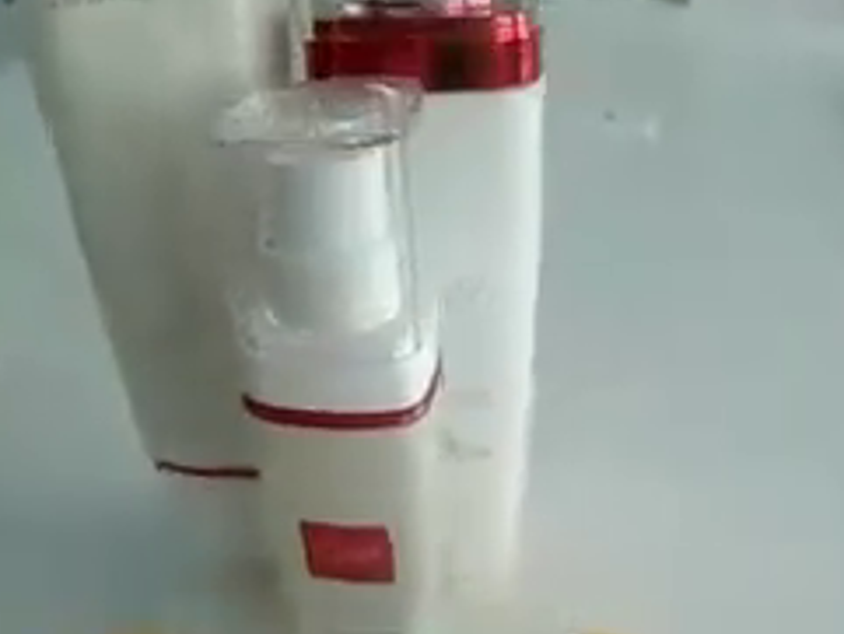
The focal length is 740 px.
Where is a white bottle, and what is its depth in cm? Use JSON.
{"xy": [334, 320], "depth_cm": 9.8}
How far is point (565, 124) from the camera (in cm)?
45.2
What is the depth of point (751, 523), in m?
0.18
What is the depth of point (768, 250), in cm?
30.3
